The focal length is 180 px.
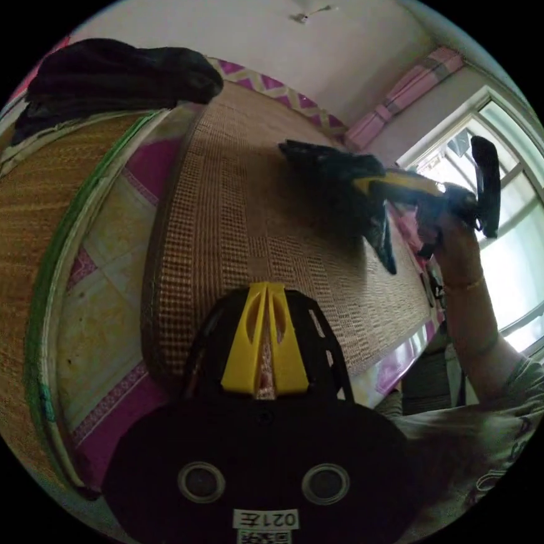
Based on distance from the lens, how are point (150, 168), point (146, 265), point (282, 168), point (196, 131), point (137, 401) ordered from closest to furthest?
point (137, 401) < point (146, 265) < point (150, 168) < point (196, 131) < point (282, 168)

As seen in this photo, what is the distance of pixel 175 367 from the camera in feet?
0.395

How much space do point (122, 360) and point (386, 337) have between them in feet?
1.460

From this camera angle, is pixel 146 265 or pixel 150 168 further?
pixel 150 168

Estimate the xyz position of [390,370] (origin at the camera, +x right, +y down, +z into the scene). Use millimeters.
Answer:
(261, 211, 296)

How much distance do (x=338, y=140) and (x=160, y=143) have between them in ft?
6.774

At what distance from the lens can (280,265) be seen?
24.0 cm

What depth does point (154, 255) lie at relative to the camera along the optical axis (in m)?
0.157

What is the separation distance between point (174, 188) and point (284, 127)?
2.531 feet

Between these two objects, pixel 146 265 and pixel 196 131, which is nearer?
pixel 146 265

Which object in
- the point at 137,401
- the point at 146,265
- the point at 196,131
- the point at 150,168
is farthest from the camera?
the point at 196,131

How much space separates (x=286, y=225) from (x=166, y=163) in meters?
0.230

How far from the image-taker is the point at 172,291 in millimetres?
149

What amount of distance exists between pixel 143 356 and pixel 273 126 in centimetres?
83.2

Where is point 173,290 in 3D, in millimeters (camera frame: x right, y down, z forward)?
(-93, 17, 150)

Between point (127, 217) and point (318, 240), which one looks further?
point (318, 240)

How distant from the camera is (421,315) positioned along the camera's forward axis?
524 millimetres

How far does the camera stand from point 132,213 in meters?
0.173

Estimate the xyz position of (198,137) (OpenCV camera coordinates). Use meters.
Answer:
(-0.149, -0.278, 0.283)

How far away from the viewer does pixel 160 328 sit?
12.7 cm

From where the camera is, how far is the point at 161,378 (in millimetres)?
116

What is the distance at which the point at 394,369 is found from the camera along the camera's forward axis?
12.07 inches

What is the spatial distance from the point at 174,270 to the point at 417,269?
107.4 centimetres
